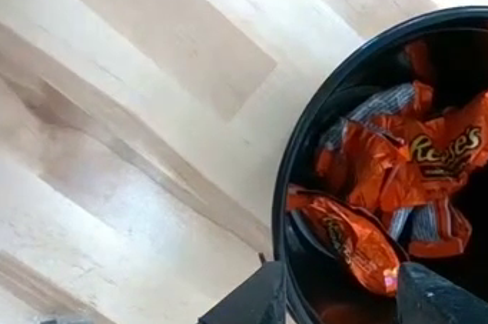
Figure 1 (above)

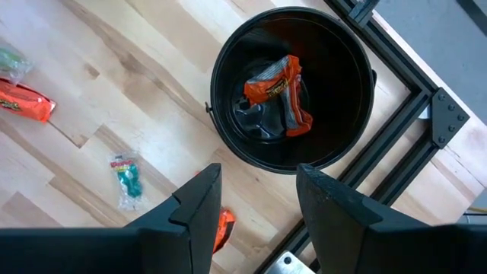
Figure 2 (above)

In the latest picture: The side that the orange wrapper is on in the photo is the left.
